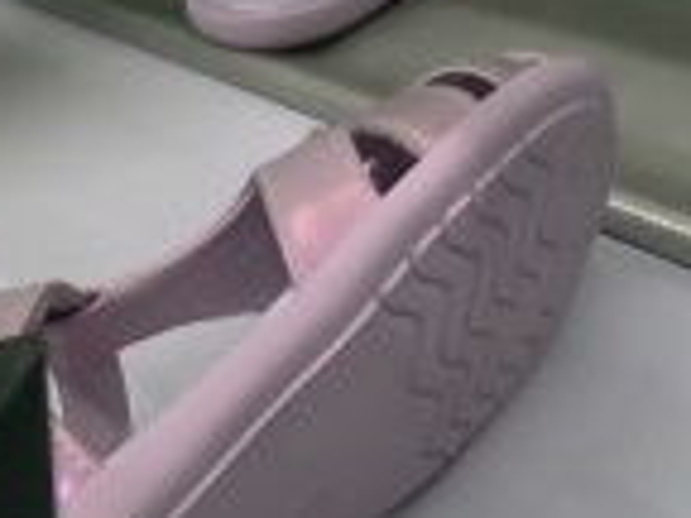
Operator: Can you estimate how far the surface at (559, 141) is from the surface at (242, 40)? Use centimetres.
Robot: 17.0 centimetres
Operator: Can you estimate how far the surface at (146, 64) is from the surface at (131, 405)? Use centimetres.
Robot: 16.2 centimetres
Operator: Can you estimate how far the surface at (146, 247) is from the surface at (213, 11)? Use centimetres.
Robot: 9.0 centimetres
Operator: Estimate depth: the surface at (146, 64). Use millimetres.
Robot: 355 millimetres
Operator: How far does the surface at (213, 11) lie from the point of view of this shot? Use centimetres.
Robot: 32.5 centimetres
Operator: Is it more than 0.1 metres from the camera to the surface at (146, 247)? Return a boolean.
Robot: true
